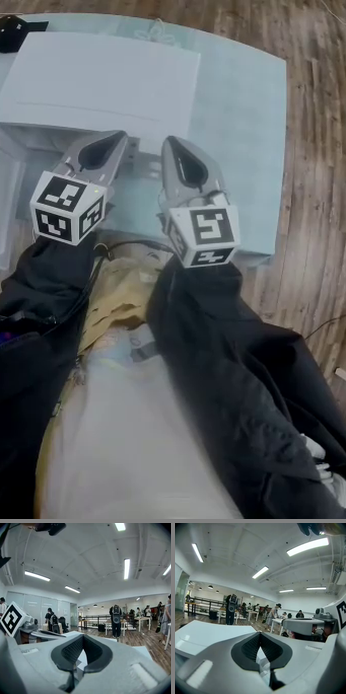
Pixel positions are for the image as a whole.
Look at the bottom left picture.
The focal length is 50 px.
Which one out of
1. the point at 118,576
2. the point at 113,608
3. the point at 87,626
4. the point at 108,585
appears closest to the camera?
the point at 113,608

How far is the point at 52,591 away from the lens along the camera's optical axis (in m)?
3.057

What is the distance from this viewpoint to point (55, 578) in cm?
264.9

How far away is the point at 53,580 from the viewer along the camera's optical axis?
273.7cm

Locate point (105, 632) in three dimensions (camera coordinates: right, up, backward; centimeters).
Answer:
(119.9, -142.5, -269.5)

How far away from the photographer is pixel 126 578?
179.7 centimetres

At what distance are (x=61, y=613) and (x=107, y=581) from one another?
4.148 m

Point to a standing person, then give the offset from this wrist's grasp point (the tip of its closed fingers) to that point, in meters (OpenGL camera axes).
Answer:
(116, 630), offset (1.424, -0.938, -1.886)

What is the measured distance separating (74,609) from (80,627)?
5.465 ft

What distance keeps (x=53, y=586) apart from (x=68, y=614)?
248.9 cm

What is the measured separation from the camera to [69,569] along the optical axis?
2.269 metres

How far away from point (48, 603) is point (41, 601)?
45.2 cm

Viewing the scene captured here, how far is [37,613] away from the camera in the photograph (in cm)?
214.6

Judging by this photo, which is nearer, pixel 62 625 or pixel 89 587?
pixel 62 625

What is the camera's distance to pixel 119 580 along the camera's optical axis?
296.7 cm

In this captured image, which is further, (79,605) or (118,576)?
(79,605)

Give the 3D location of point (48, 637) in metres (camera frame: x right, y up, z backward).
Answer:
(-0.092, -0.073, -0.096)

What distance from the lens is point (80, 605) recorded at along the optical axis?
4873 mm
